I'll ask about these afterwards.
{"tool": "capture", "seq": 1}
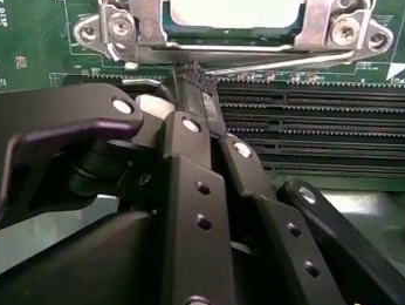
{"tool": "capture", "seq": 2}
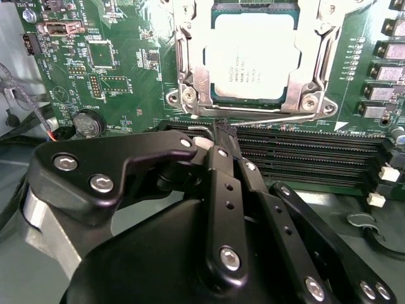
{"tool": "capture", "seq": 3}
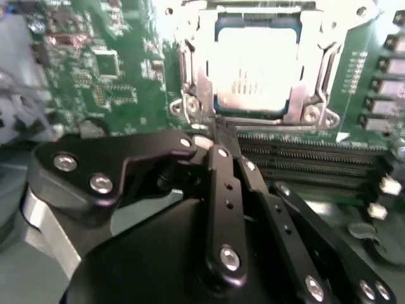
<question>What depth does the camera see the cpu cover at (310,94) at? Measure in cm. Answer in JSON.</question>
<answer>{"answer_cm": 13.6}</answer>
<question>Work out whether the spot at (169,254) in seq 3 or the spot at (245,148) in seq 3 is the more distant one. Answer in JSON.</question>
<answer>{"answer": "spot at (245,148) in seq 3"}</answer>
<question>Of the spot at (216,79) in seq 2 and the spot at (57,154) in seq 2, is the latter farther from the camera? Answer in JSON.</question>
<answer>{"answer": false}</answer>
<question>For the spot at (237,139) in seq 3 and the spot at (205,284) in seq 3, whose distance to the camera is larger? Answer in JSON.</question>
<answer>{"answer": "spot at (237,139) in seq 3"}</answer>
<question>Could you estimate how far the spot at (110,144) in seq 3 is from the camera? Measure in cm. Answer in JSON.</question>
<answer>{"answer_cm": 9.1}</answer>
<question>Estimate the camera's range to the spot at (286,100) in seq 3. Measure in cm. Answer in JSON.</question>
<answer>{"answer_cm": 13.9}</answer>
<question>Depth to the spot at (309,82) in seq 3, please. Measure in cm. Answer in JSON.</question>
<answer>{"answer_cm": 13.2}</answer>
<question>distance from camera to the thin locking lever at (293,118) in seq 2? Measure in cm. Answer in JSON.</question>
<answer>{"answer_cm": 15.1}</answer>
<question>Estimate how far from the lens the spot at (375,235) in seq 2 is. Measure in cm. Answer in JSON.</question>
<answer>{"answer_cm": 15.1}</answer>
